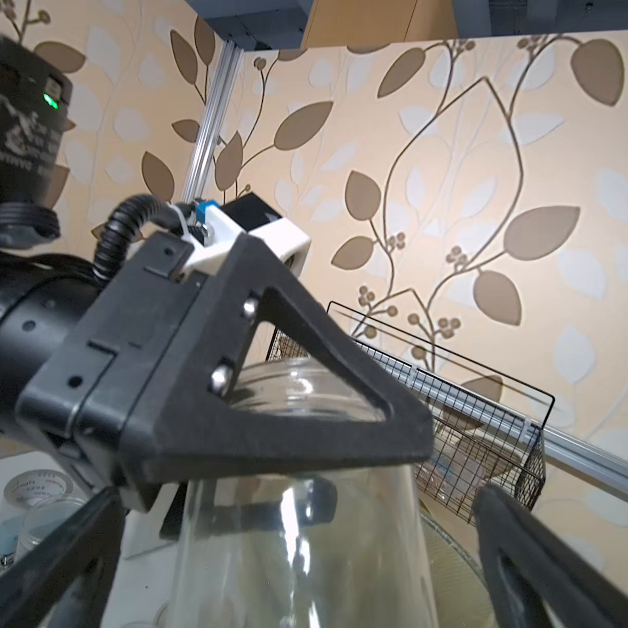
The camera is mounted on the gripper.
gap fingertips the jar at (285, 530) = 9mm
